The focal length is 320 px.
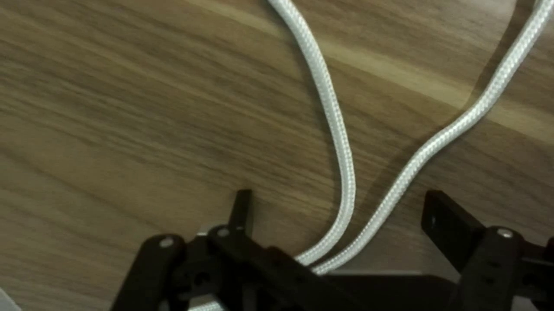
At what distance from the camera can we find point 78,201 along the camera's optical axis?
160 mm

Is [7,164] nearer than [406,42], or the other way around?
[406,42]

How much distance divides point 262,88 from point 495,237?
10.6 cm

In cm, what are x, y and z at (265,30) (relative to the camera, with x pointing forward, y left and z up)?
(13.2, 0.6, 5.3)

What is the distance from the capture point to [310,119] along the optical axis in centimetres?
14.4

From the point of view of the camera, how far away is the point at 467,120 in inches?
5.46

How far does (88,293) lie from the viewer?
0.178 metres

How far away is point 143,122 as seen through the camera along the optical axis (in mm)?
146

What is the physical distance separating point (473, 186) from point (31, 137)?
21.1cm

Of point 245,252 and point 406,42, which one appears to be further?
point 406,42

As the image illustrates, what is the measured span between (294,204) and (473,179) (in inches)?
3.40

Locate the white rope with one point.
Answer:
(339, 129)

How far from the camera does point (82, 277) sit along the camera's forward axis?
6.89 inches

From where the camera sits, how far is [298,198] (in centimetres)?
15.7

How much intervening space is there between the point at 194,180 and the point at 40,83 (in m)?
0.079

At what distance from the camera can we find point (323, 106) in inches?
5.50

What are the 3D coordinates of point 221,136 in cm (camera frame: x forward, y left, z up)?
(14.7, 2.6, 1.0)

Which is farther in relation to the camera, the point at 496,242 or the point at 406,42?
the point at 406,42
